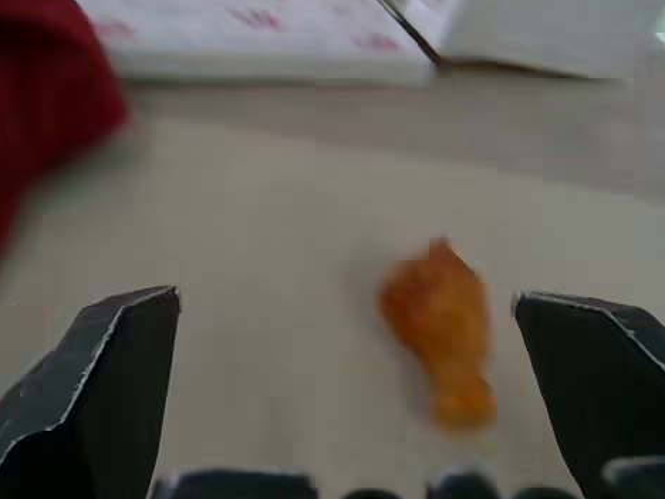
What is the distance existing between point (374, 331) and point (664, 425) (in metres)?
0.119

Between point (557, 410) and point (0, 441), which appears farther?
point (557, 410)

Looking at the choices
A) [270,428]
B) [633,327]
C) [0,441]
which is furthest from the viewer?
[270,428]

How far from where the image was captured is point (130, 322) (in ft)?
0.243

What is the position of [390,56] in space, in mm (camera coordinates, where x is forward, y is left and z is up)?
(293, -29, 98)

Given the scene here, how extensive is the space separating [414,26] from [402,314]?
7.80 inches

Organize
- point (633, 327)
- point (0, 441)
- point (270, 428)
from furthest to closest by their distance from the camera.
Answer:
point (270, 428), point (633, 327), point (0, 441)

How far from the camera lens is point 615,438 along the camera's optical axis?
75 millimetres

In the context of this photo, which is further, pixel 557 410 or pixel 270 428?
pixel 270 428

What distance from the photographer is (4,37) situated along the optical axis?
0.192 m

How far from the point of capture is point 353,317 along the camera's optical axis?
0.184m

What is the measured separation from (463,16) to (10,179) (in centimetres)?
22.1

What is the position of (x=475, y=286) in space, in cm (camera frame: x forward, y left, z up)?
(18.2, -4.6, -1.2)

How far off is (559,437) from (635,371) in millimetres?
26

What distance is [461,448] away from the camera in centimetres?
15.6

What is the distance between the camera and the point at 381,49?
295 mm

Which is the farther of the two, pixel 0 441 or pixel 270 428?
pixel 270 428

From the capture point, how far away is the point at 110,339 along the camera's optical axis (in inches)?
2.68

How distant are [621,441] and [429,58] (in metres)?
0.273

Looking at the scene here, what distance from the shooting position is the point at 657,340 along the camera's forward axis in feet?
0.235

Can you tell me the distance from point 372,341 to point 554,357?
0.090 metres

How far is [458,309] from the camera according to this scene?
0.175m

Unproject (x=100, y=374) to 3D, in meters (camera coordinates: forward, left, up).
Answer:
(0.063, 0.027, -0.015)
